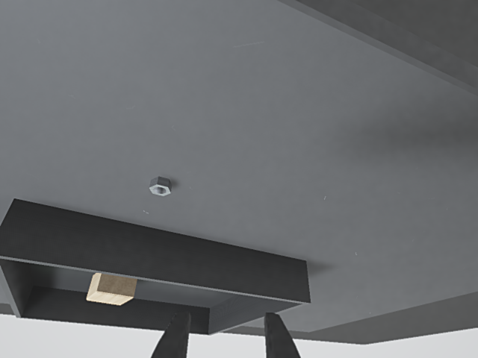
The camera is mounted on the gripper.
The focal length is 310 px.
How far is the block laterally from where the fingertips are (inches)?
left: 5.4
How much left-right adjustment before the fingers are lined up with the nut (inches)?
left: 1.9
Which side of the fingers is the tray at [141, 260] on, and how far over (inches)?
left: 3.0
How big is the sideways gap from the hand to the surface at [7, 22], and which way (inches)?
left: 3.4
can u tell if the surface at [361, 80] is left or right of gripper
right
